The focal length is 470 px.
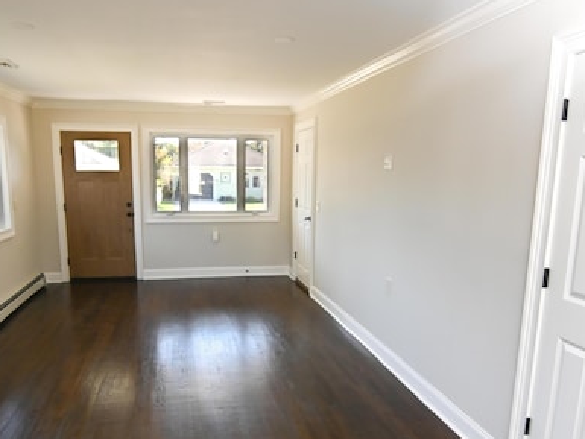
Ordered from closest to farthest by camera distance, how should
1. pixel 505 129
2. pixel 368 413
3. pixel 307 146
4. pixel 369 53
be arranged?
pixel 505 129 < pixel 368 413 < pixel 369 53 < pixel 307 146

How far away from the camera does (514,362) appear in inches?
91.0

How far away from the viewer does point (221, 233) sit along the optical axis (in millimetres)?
6604

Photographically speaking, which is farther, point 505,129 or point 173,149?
point 173,149

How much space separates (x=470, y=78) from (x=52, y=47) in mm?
2800

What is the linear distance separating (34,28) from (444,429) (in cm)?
349

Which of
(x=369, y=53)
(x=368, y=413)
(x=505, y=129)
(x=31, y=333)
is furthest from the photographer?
(x=31, y=333)

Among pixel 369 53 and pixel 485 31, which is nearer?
pixel 485 31

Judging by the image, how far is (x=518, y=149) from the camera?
231 cm

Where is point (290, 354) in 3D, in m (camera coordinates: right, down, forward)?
(-0.02, 1.14, 3.85)

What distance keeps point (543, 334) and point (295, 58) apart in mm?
2591

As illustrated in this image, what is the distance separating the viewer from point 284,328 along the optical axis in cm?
450

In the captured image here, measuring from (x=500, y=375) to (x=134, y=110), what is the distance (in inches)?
212

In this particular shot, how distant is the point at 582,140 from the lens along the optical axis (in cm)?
197

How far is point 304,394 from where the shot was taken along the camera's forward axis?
3154 millimetres

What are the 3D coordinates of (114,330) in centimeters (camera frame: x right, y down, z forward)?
(-171, 107, 436)

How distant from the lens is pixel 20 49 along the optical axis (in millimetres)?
3409

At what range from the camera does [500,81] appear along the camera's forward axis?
2.45 metres

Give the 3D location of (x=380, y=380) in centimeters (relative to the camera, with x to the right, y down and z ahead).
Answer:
(65, 120, 341)

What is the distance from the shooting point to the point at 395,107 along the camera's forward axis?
3549 millimetres

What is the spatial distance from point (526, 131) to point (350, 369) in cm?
216

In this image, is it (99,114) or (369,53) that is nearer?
(369,53)

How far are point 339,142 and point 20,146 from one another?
149 inches
